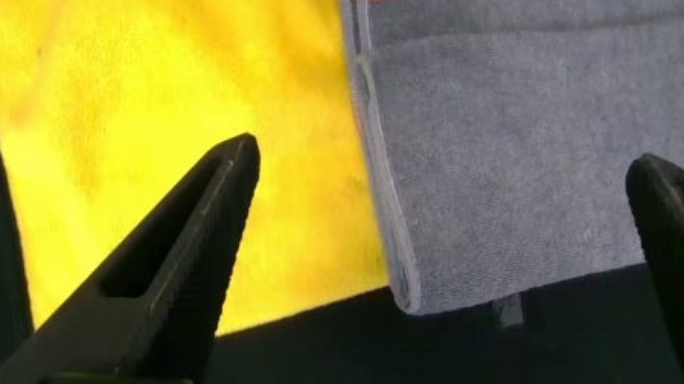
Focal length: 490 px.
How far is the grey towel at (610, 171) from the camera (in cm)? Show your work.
Actual span ~ 14.5 cm
Opposite edges: (583, 29), (628, 264)
Apparent span = sqrt((628 - 583)**2 + (264 - 29)**2) = 239 px
Distance = focal length * actual span / apparent span = 490 * 14.5 / 239 = 29.7 cm
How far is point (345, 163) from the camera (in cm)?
26.6
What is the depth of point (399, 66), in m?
0.258
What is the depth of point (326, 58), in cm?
26.2
